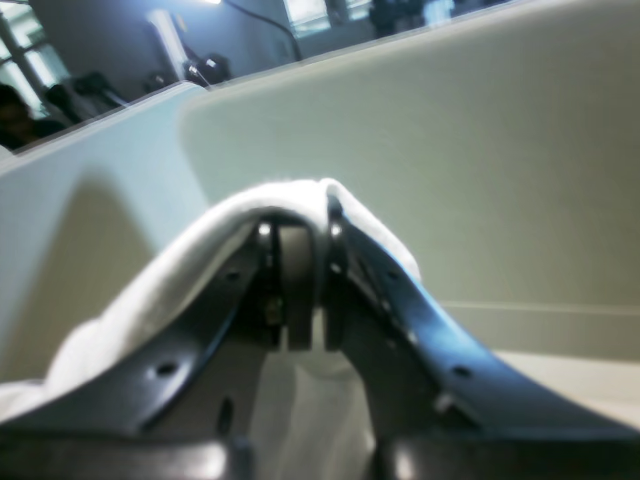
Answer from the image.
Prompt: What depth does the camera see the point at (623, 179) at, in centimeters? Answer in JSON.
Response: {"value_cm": 34.6}

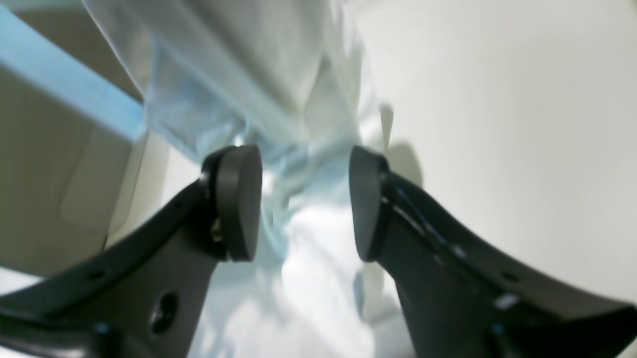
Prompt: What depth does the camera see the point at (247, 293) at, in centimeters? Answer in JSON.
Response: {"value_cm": 32.1}

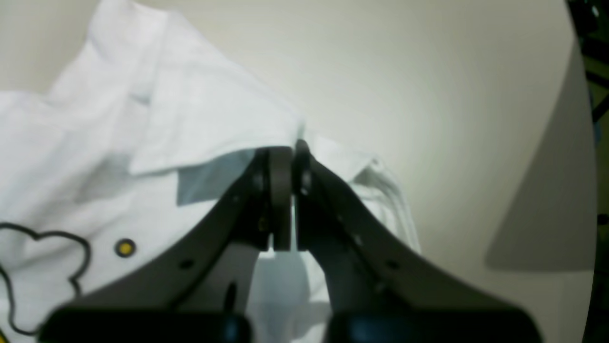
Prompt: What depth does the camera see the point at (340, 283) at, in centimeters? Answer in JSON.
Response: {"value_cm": 7.3}

